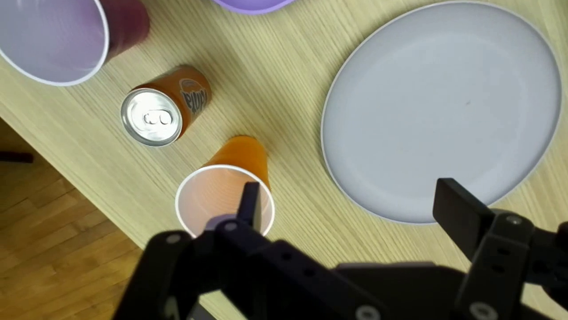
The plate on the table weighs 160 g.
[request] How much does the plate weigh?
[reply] The plate weighs 160 g.
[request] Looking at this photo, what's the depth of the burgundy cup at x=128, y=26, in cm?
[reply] Around 28.8 cm
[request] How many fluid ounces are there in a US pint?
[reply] There are 16 US fluid ounces in a US pint.
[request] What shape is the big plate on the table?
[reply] The plate looks round, or slightly oval from this angle.
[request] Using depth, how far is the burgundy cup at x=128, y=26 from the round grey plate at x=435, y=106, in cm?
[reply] Around 32.6 cm
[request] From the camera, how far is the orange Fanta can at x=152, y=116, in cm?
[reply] Around 28.1 cm
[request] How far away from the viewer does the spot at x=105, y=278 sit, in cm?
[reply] Around 147.6 cm
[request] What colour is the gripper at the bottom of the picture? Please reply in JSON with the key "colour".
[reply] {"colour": "black"}
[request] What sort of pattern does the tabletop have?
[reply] Pale, streaky wood grain
